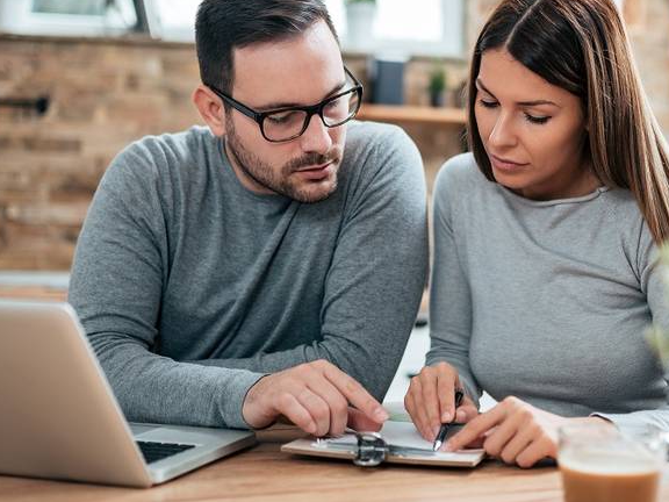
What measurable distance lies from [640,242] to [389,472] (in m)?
0.58

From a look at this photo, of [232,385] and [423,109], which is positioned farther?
[423,109]

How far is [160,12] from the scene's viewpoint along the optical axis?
359cm

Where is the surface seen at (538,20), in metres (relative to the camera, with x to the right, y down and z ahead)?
(0.28, -0.32, 1.33)

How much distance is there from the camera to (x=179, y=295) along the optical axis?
1.50 m

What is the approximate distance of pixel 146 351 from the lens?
1.34m

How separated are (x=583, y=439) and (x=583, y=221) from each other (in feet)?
2.29

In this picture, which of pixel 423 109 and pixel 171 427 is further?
pixel 423 109

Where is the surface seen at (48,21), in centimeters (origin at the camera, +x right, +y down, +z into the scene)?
(-100, -81, 350)

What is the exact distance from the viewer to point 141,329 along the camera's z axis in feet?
4.63

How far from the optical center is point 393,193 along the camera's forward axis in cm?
150

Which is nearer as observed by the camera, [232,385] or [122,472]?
[122,472]

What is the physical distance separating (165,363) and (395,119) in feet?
7.74

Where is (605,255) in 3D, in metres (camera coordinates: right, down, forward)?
(0.39, 0.01, 1.36)

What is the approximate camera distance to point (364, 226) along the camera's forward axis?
4.83ft

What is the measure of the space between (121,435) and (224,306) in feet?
2.15

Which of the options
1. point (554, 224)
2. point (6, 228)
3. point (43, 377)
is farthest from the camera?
point (6, 228)

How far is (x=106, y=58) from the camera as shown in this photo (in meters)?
3.41

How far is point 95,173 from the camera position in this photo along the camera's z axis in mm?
3391

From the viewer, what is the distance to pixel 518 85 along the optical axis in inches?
52.2

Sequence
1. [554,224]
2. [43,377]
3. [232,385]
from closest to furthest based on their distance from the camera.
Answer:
[43,377]
[232,385]
[554,224]

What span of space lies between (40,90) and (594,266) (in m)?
2.50

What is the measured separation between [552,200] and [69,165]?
229cm
